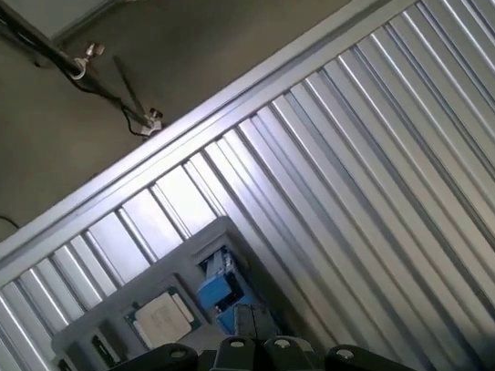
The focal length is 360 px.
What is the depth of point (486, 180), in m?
0.342
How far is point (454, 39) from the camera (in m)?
0.353
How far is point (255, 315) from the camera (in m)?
0.137
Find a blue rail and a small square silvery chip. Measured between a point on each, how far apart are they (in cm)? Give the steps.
Blue rail: pixel (215, 291), depth: about 18.2 cm
Small square silvery chip: pixel (164, 320), depth: about 31.8 cm
Difference in the image plane: about 8.5 cm
Depth difference = 31.8 - 18.2 = 13.6 cm
Distance = sqrt(difference in the image plane^2 + depth difference^2) = sqrt(8.5^2 + 13.6^2) = 16.0 cm
